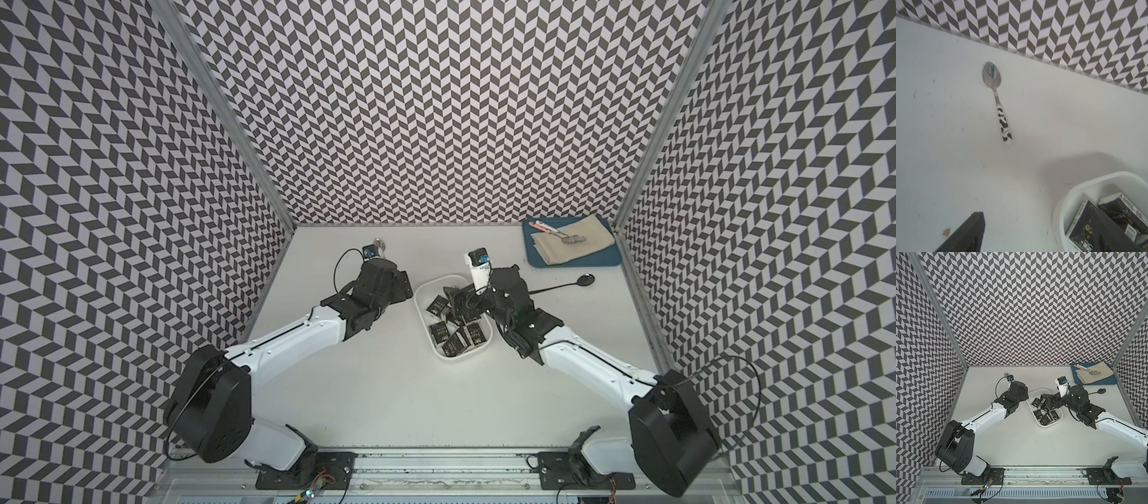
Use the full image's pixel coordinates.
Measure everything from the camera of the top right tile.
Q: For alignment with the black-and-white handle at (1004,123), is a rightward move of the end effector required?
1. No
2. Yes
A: 1. No
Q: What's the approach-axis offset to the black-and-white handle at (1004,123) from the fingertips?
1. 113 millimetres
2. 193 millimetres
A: 2. 193 millimetres
